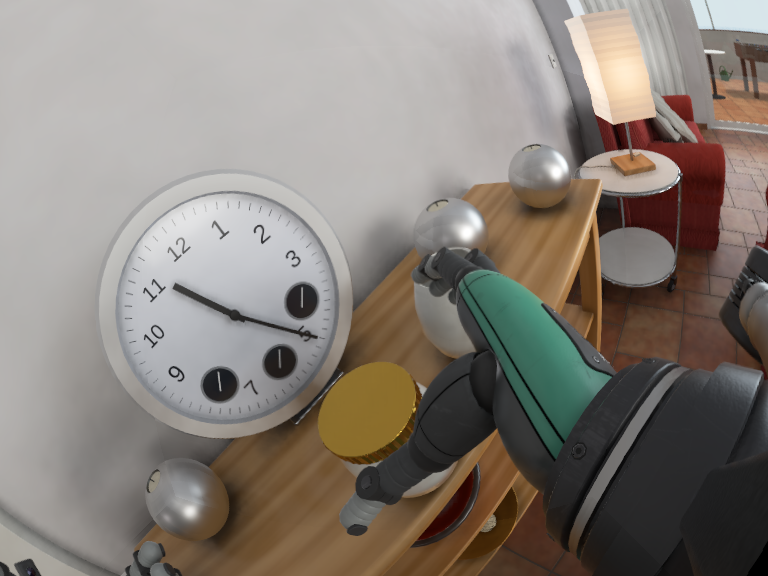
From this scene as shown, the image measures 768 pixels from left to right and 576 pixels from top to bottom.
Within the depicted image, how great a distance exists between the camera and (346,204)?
560 millimetres

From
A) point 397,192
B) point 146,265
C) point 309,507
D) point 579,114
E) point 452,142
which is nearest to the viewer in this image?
point 146,265

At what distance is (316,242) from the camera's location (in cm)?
41.1

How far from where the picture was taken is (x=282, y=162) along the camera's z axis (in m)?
0.47

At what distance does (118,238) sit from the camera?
0.783 feet

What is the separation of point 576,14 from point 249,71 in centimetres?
192.8

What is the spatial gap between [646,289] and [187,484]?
178.8 cm

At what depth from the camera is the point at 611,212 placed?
65.40 inches

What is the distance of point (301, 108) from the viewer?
46.8cm

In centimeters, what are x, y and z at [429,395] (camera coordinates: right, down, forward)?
(1.6, 3.8, 10.4)

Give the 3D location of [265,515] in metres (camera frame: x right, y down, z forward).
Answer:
(-0.153, 0.295, 0.303)

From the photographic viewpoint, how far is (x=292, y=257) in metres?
0.39

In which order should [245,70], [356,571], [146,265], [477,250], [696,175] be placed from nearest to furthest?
1. [477,250]
2. [356,571]
3. [146,265]
4. [245,70]
5. [696,175]

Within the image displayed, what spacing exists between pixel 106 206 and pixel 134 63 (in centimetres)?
23.0

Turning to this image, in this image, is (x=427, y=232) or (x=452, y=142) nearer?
(x=427, y=232)

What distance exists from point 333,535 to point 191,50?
69.8 cm

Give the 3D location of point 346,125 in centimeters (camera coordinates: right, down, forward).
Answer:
(-7.2, -31.0, 53.1)

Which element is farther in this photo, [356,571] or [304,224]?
[304,224]

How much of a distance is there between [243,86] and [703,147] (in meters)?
1.80

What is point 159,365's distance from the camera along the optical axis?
292mm

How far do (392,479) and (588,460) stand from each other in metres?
0.09

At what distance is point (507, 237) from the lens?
51.7cm

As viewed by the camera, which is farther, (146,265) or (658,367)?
(146,265)
